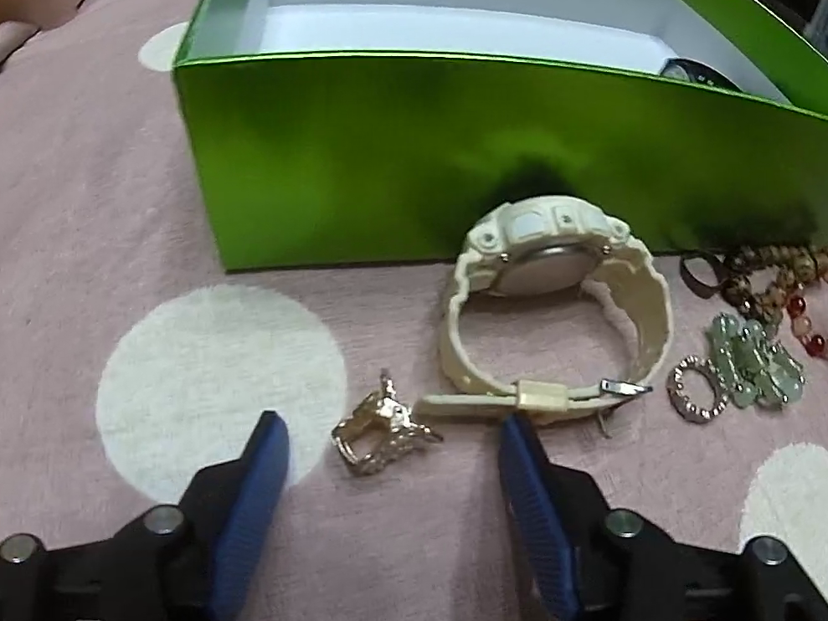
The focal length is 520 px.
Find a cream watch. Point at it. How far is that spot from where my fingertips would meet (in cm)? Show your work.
Where the fingertips would meet: pixel (391, 425), depth ≈ 13.1 cm
Cream watch: pixel (548, 243), depth ≈ 12.7 cm
Forward = object depth − fingertip depth = 12.7 − 13.1 = -0.4 cm
Right of the fingertips ≈ 4.0 cm
Down from the fingertips ≈ -4.7 cm
Distance = √(forward² + right² + down²) = √((-0.4)² + 4.0² + (-4.7)²) = 6.2 cm
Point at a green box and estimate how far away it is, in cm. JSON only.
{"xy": [385, 69], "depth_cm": 10.5}
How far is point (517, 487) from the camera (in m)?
0.10
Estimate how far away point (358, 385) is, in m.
0.14
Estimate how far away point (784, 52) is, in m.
0.19
